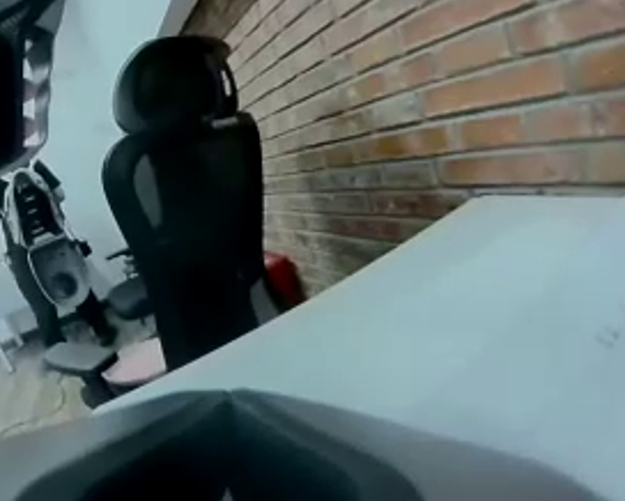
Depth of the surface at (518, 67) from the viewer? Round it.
43cm
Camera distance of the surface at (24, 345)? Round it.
231cm
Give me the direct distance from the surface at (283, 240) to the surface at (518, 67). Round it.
90cm
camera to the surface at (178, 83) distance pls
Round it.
54cm
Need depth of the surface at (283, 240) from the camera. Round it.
122cm
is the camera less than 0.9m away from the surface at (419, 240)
yep
